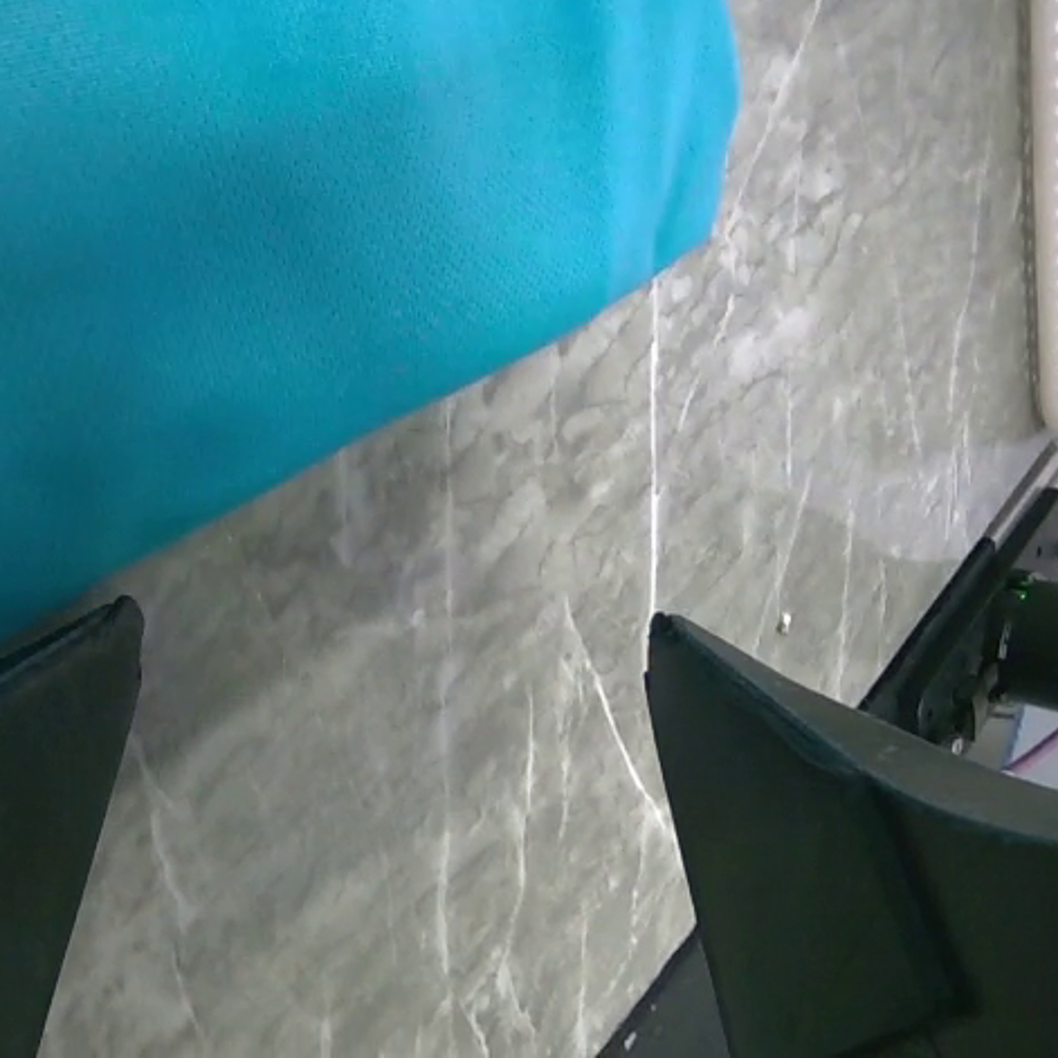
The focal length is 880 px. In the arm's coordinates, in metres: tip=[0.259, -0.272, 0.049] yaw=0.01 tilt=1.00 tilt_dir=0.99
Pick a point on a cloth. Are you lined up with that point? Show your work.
Cloth: pixel (81, 254)
Spot straight below the gripper: (279, 596)
Offset right in the picture ≈ -0.046 m
Offset up in the picture ≈ 0.056 m
Picture right, in the arm's axes = (cos(yaw), sin(yaw)) = (cos(0.01), sin(0.01)) = (1.000, 0.010)
Picture up, in the arm's axes = (-sin(yaw), cos(yaw)) = (-0.010, 1.000)
Move = offset right × picture right + offset up × picture up = -0.046 × (1.000, 0.010) + 0.056 × (-0.010, 1.000) = (-0.047, 0.056) m
New position = tip + move = (0.259, -0.272) + (-0.047, 0.056) = (0.212, -0.216) m
Length of the move = √((-0.047)² + 0.056²) = 0.073 m
Lined up (within 0.02 m)? 0.073 ≥ 0.02, so no
